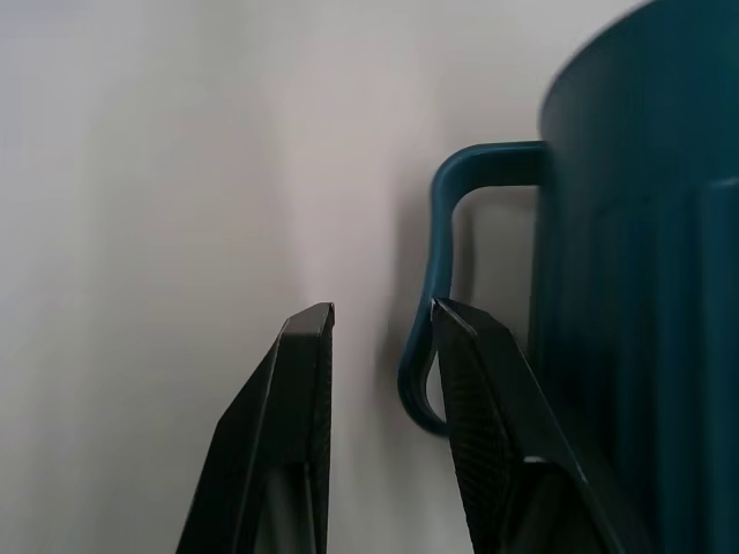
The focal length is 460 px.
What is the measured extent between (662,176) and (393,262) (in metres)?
0.07

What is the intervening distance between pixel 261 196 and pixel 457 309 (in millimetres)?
81

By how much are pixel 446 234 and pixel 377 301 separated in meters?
0.03

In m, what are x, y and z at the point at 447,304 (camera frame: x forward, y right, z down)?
(0.092, 0.017, 0.006)

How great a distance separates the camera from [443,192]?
0.362 ft

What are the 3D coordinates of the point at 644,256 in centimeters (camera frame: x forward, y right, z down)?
(6.8, 4.2, -0.3)

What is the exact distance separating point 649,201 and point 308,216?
9.3 cm

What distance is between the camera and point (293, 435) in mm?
61

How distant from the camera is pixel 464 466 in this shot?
79mm

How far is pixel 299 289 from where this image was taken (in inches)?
5.19

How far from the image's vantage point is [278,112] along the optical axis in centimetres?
15.1

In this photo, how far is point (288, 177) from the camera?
144 mm

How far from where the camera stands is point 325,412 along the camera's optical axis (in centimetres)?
7.5

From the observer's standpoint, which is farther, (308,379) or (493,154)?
(493,154)

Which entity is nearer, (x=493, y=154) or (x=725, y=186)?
(x=725, y=186)

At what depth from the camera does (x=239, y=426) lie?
63 millimetres

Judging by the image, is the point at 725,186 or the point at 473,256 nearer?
the point at 725,186

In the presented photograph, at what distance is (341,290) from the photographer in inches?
5.16

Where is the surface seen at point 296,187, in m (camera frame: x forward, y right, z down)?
(0.143, -0.021, -0.028)

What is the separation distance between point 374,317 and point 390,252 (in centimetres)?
2.0
